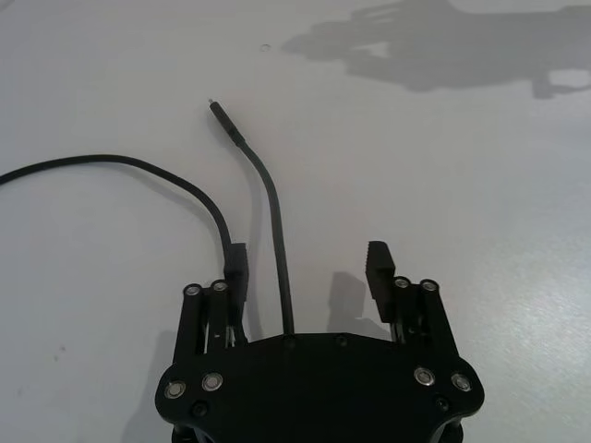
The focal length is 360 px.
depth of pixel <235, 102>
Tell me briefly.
The camera is separated from pixel <235, 102> by 24.5 centimeters.
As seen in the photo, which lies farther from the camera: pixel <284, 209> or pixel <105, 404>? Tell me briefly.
Depth comparison of pixel <284, 209> and pixel <105, 404>: the farther is pixel <284, 209>.
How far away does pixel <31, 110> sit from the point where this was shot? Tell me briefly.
The z-distance from the camera to pixel <31, 110> is 26.4 centimeters.
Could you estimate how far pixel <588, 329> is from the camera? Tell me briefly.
Pixel <588, 329> lies at roughly 15.8 centimeters from the camera.
